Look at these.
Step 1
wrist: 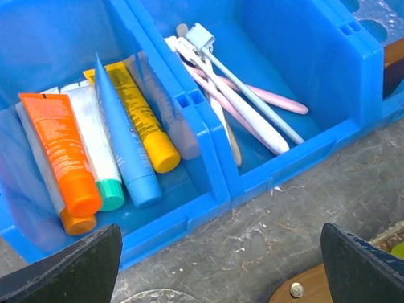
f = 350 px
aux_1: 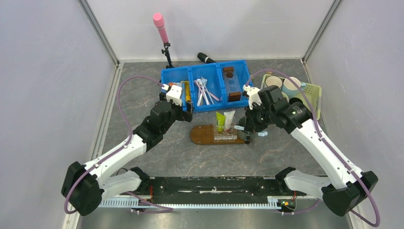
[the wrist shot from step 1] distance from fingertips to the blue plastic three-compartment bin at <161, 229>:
13.8 centimeters.
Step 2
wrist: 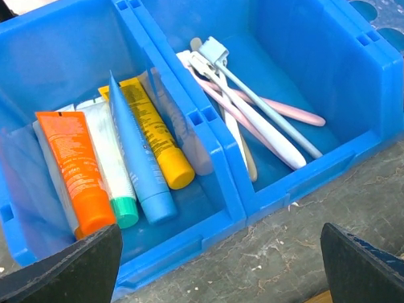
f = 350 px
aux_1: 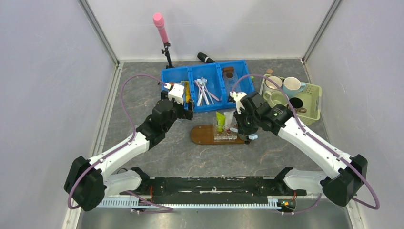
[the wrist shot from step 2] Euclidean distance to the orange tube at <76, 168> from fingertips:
19.9 centimeters.
